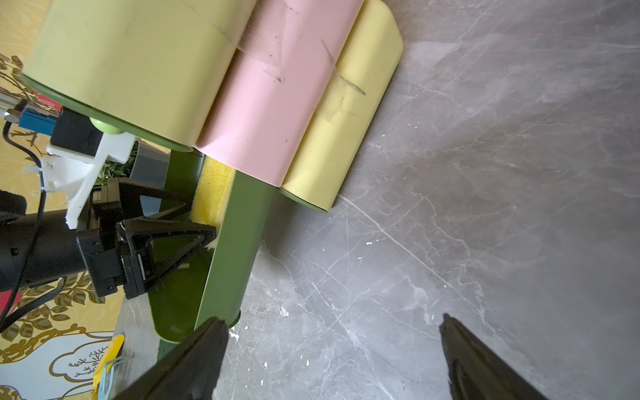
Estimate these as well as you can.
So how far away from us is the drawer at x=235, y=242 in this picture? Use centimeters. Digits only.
18.0

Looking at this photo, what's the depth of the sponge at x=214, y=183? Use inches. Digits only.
10.1

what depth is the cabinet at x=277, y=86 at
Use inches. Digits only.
6.6

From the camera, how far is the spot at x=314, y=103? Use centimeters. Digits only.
20.5

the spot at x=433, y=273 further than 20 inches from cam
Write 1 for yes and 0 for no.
0

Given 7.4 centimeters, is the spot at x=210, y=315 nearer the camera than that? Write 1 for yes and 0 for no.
0

